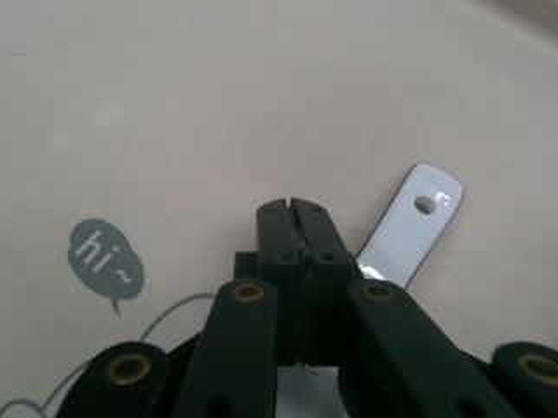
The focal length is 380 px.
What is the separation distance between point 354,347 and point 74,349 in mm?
82

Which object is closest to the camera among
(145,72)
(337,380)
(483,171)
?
(337,380)

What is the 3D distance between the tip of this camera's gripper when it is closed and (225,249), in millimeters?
20

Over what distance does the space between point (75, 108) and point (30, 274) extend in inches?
2.57

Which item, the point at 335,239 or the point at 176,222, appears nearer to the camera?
the point at 335,239

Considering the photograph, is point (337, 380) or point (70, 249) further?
point (70, 249)

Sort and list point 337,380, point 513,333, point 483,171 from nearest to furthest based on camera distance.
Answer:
point 337,380 < point 513,333 < point 483,171

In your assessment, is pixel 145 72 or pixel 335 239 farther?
pixel 145 72

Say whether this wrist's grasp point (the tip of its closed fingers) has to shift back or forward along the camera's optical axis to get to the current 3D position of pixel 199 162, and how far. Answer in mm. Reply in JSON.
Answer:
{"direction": "forward", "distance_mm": 18}

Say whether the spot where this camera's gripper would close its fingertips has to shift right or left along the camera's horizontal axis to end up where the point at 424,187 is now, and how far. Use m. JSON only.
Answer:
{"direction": "right", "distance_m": 0.045}

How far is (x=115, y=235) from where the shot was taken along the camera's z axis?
0.392 feet

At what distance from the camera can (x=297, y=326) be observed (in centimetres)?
7.7

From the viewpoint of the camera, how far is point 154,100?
0.467 feet

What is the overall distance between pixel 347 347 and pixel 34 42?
176mm

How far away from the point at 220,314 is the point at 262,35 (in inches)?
5.03

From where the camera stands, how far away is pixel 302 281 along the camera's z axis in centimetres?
7.7

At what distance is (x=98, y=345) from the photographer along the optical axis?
0.10 meters

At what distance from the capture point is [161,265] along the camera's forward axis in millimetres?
115

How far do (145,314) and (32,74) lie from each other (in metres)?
0.11

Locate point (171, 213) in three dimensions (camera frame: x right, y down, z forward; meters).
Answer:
(-0.035, 0.001, 0.123)

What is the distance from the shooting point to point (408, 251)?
11.7 cm

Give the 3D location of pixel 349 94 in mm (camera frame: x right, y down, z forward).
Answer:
(26, -42, 142)

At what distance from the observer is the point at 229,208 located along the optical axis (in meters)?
0.12

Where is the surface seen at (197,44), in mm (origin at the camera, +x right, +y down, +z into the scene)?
(-34, -68, 154)

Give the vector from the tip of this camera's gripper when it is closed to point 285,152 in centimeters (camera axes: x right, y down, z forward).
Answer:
(0.0, -2.6, 1.9)

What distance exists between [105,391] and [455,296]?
9.6 cm

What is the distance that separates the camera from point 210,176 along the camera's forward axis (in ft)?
0.42
